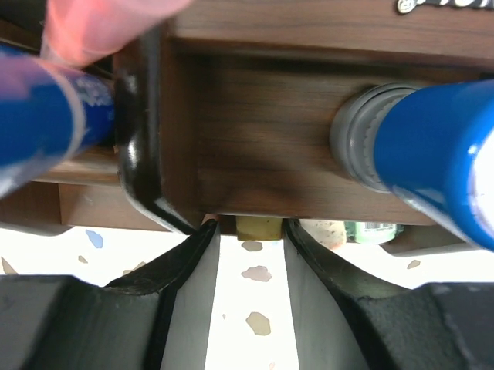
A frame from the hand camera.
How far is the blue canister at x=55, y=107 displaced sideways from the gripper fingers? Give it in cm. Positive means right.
-2.4
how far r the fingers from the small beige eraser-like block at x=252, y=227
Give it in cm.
1.5
